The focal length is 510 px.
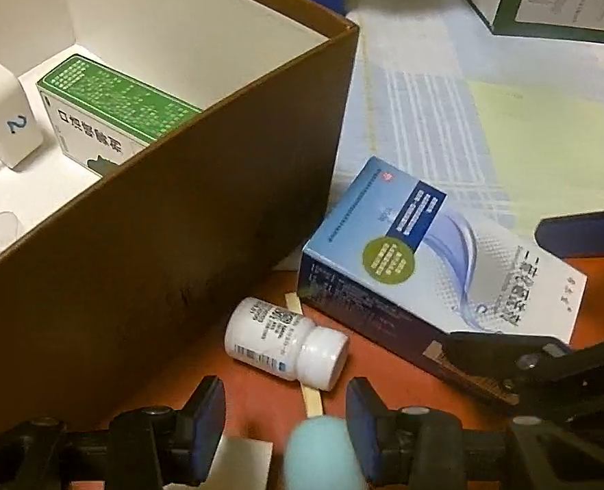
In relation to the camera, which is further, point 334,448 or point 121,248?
point 334,448

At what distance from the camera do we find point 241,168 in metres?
0.166

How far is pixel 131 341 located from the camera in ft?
0.585

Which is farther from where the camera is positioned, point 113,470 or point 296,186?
point 296,186

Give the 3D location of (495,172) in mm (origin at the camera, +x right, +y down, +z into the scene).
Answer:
(116, -44, 290)

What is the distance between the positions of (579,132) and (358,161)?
17.3 centimetres

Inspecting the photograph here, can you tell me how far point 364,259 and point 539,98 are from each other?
22.8cm

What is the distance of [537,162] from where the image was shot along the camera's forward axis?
29.7 cm

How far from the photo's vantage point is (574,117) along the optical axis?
32.8 cm

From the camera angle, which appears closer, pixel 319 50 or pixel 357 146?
pixel 319 50

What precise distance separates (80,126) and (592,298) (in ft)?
0.942

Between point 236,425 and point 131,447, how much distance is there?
0.127 metres

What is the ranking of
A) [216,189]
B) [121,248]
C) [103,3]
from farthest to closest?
[103,3], [216,189], [121,248]

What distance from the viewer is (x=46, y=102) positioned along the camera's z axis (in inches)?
9.34

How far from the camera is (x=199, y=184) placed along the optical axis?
152mm

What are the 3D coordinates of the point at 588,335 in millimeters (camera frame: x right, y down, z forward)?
(152, 47, 237)

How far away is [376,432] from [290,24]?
14.9 cm

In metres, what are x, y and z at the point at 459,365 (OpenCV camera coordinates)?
(0.058, 0.044, 0.178)

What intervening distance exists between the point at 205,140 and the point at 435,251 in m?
0.112

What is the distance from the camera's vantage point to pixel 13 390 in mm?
135

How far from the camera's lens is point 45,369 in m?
0.143

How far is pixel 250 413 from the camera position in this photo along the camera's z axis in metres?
0.208

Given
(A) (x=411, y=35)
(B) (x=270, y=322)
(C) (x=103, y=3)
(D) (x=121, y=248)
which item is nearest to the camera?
(D) (x=121, y=248)
